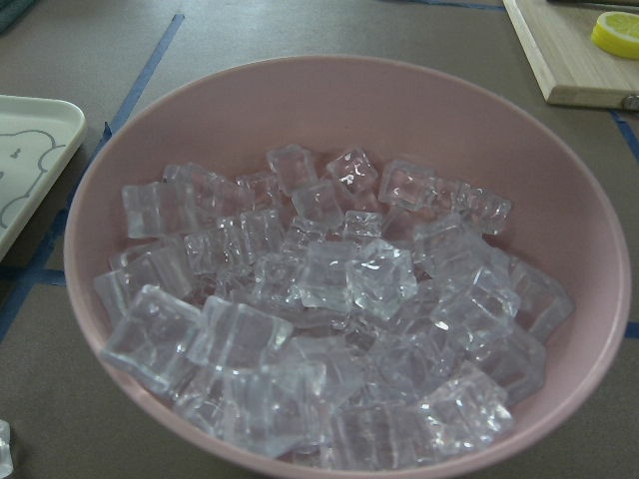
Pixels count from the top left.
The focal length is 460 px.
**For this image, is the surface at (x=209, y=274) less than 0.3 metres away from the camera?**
yes

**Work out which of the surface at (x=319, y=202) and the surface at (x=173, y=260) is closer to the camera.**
the surface at (x=173, y=260)

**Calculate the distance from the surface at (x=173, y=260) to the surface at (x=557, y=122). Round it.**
0.33 metres

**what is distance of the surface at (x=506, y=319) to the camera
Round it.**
0.18 metres

